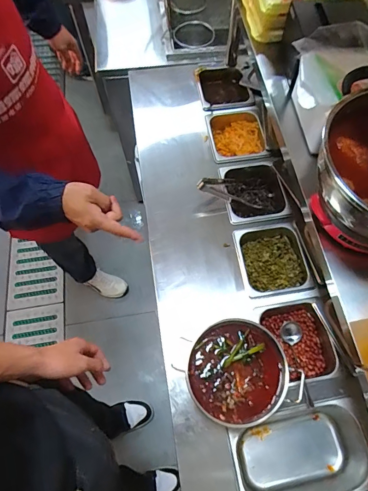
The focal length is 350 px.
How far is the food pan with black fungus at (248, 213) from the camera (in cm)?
90.1
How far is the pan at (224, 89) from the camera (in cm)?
106.1
